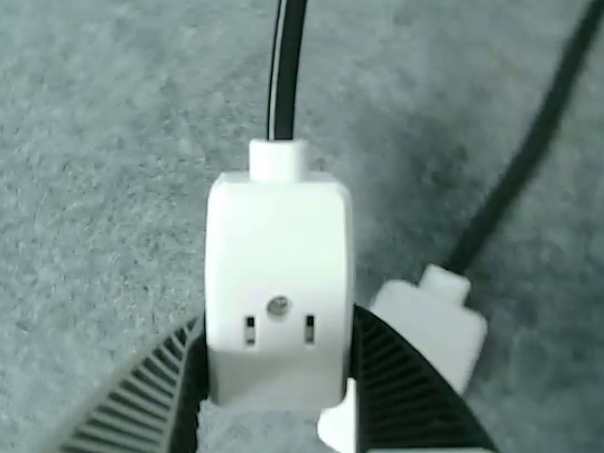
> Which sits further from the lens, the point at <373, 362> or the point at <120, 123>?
the point at <120, 123>
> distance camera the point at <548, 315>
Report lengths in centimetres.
14.3 cm
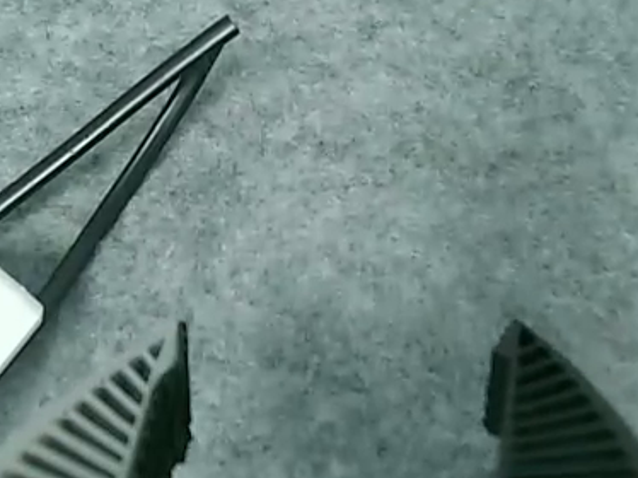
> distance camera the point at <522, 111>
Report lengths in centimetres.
18.6 cm
